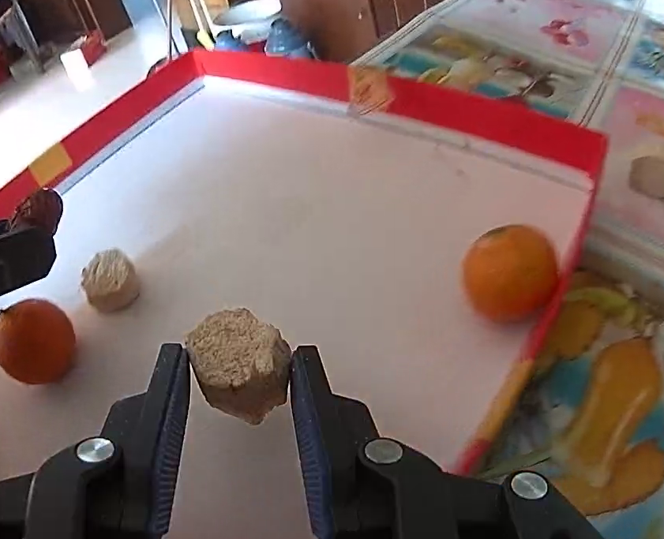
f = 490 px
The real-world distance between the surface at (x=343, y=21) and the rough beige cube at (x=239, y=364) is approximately 1530 mm.
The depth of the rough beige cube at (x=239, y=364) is 111 mm.
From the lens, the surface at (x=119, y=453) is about 73 mm away.
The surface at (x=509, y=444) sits 134 mm from the camera.
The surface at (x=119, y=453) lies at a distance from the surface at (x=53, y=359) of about 95 mm.
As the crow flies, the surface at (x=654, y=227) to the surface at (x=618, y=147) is 56 mm.
